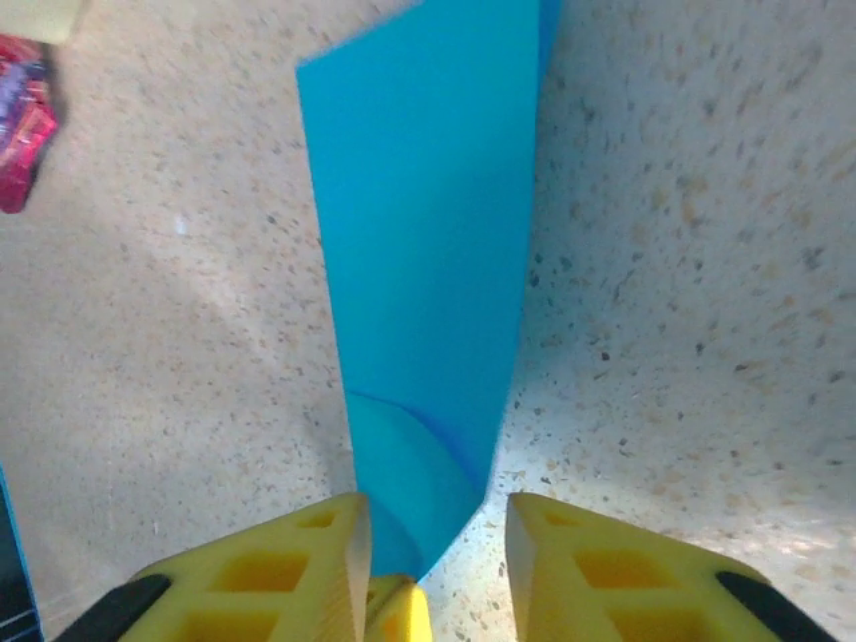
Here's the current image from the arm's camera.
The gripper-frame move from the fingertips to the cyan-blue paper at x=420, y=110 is 0.2 in left, 2.4 in up and 3.8 in forward.
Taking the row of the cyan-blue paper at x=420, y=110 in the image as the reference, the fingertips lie below it.
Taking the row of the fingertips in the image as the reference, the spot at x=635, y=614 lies below it.
